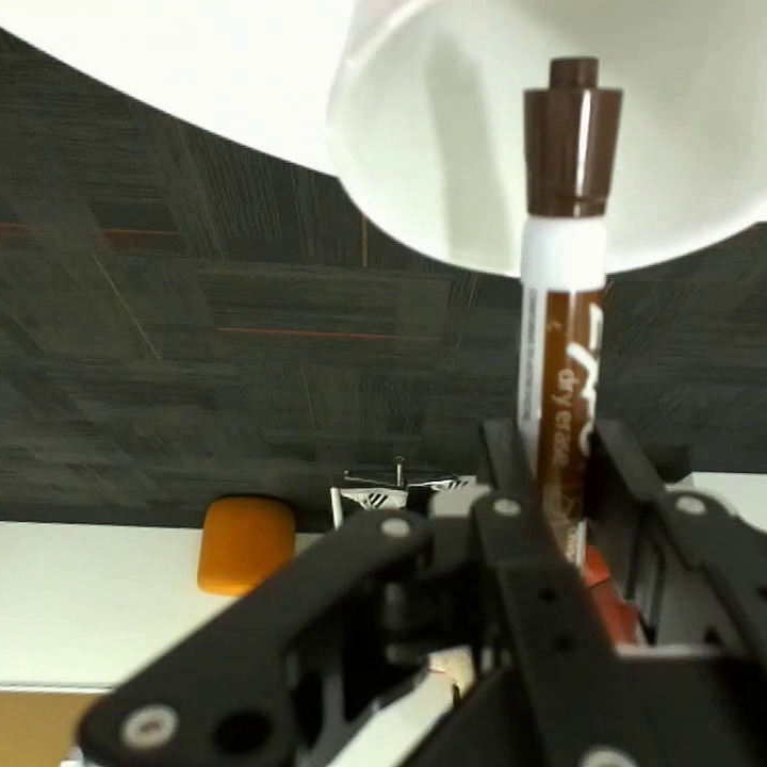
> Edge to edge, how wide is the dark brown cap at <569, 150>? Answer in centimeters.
A grasp on the dark brown cap at <569, 150> requires a jaw opening of about 1.8 centimeters.
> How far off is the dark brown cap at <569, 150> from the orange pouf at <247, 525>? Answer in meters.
The orange pouf at <247, 525> and the dark brown cap at <569, 150> sit about 4.208 meters from each other.
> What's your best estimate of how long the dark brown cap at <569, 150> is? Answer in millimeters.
In the real world, the longest dimension of the dark brown cap at <569, 150> is about 29 millimeters.
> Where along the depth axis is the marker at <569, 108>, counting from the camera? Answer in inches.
Measured from the camera, the marker at <569, 108> is 5.8 inches away.
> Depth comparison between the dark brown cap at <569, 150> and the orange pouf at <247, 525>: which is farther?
As for the dark brown cap at <569, 150> and the orange pouf at <247, 525>, the farther away is the orange pouf.
